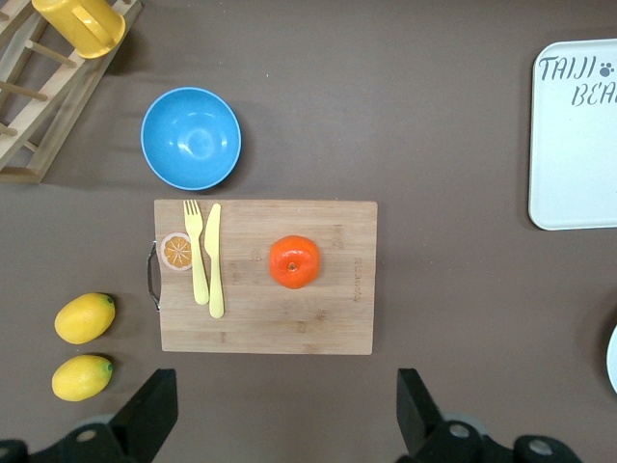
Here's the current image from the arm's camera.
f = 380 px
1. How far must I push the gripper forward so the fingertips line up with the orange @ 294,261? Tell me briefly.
Only counting the approach direction, the orange @ 294,261 is forward of the fingertip plane by 13.3in.
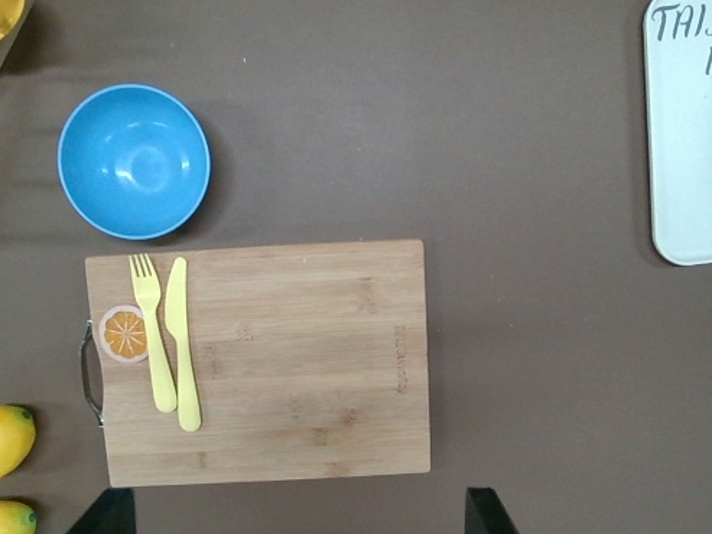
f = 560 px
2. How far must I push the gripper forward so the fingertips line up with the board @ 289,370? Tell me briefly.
Only counting the approach direction, the board @ 289,370 is forward of the fingertip plane by 15.2in.
